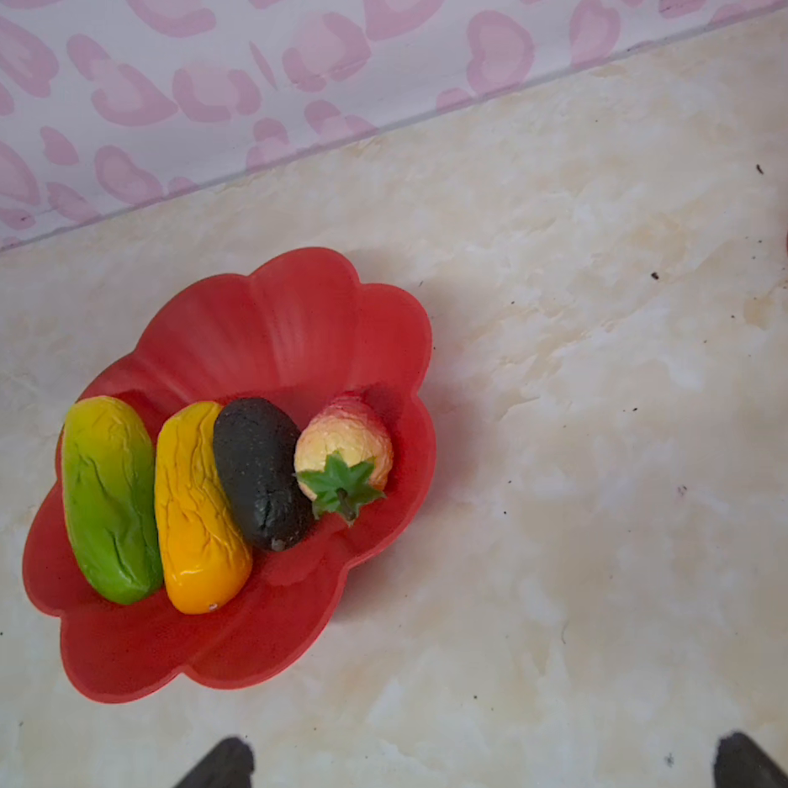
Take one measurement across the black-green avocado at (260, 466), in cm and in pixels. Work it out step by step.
Physical size ≈ 8.3 cm
Edge pixels: (248, 398), (275, 551)
Apparent size = √((275 − 248)² + (551 − 398)²) = 155 px
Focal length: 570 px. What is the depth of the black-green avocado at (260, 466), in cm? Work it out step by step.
Distance from the camera = focal length × physical size ÷ apparent size = 570 × 8.3 ÷ 155 = 30.5 cm
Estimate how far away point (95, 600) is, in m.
0.304
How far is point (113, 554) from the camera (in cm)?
29.6
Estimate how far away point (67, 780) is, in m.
0.305
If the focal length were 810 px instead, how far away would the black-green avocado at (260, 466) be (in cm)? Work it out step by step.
Distance from the camera = focal length × physical size ÷ apparent size = 810 × 8.3 ÷ 155 = 43.4 cm
